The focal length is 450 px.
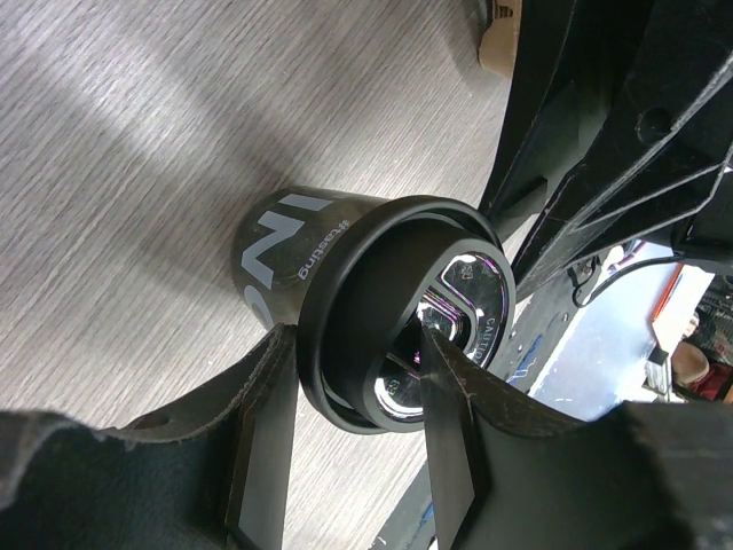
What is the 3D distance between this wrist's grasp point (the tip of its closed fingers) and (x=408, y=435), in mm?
243

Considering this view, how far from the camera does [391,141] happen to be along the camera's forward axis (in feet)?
0.81

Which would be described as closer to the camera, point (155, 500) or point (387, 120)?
point (155, 500)

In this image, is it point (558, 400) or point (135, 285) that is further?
point (558, 400)

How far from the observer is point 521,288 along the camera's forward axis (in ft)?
0.56

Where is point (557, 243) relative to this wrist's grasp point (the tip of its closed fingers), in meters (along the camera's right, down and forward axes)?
(0.070, -0.030, 0.007)

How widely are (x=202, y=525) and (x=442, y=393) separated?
2.19 inches

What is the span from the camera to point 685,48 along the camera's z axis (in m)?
0.10

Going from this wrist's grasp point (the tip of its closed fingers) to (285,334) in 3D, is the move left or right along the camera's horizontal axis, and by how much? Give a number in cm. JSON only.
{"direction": "left", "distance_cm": 2.0}

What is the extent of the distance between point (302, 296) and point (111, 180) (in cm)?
8.8

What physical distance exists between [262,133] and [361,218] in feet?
0.29

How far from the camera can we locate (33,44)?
0.460 feet

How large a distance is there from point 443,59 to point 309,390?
8.07 inches

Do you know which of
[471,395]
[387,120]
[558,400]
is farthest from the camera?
[558,400]

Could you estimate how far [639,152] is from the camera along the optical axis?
4.81 inches

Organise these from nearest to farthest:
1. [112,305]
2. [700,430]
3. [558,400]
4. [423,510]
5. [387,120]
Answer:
[700,430] < [112,305] < [387,120] < [423,510] < [558,400]

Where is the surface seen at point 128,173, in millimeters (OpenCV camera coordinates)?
(-91, -39, 169)

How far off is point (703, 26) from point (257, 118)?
0.16m

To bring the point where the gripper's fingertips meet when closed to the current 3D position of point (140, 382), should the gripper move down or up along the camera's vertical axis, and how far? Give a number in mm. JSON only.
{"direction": "down", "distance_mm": 29}

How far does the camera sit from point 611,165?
129mm

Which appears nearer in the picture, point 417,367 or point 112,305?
point 417,367

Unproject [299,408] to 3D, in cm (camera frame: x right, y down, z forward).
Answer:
(-4.1, 7.9, 27.1)

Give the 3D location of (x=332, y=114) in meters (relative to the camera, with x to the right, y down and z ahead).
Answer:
(-0.017, -0.079, 0.218)

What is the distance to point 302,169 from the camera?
0.22 m

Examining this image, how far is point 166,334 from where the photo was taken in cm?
20.0

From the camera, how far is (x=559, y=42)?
0.426 ft

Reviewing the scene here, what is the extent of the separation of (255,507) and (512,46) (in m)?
0.25
